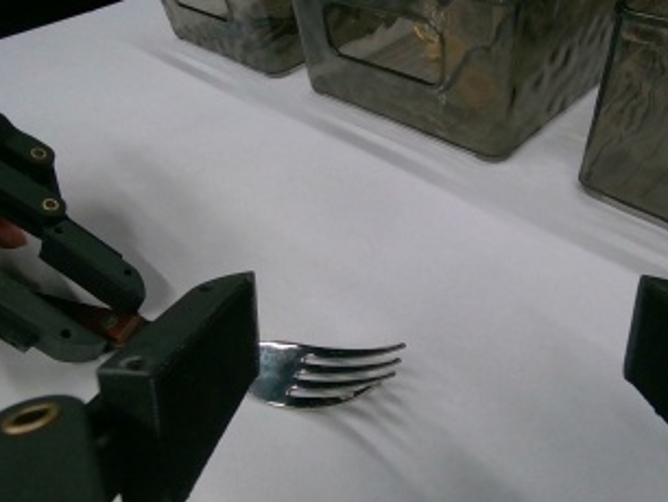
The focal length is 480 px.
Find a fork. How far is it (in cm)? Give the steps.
Location: (313, 376)
Edge pixels: (325, 407), (326, 348)
Size in the image = √((326 − 325)² + (407 − 348)²) = 59 px
Actual size ≈ 2.1 cm
Depth = focal length × actual size ÷ size in the image = 480 × 2.1 ÷ 59 = 17.1 cm
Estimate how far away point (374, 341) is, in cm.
17.1
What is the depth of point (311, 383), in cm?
16.1
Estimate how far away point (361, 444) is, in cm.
14.5
